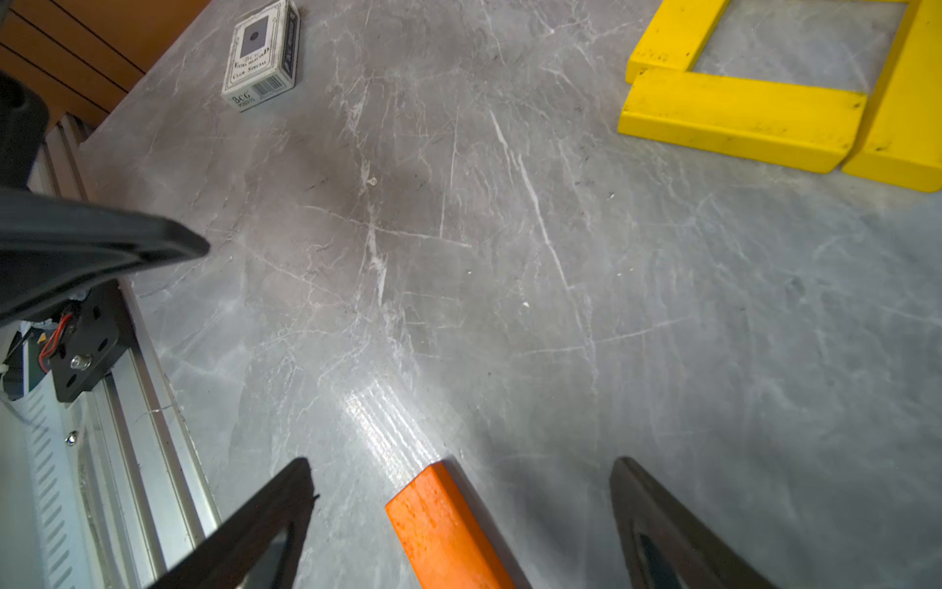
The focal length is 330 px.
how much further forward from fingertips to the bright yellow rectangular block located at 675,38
14.9 centimeters
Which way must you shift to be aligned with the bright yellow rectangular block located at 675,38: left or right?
right
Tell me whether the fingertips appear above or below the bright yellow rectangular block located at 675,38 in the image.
below
